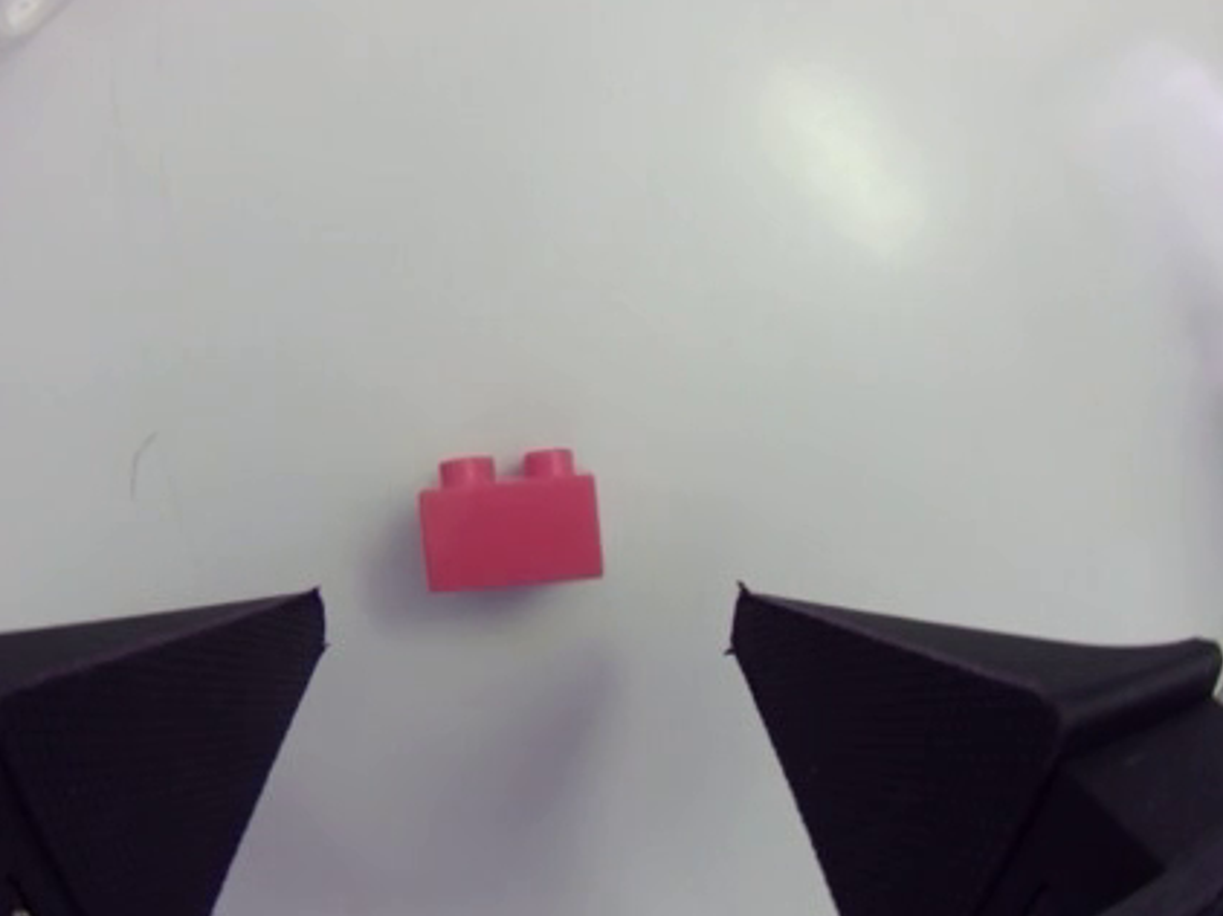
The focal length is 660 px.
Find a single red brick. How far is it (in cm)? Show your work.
Position in the image: (508, 531)
Opposite edges: (422, 530), (597, 510)
Apparent size = sqrt((597 - 422)^2 + (530 - 510)^2) = 176 px
True size: about 3.1 cm
Distance = focal length * true size / apparent size = 660 * 3.1 / 176 = 11.6 cm
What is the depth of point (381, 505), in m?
0.14
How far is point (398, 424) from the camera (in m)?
0.14
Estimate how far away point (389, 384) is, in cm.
14.5
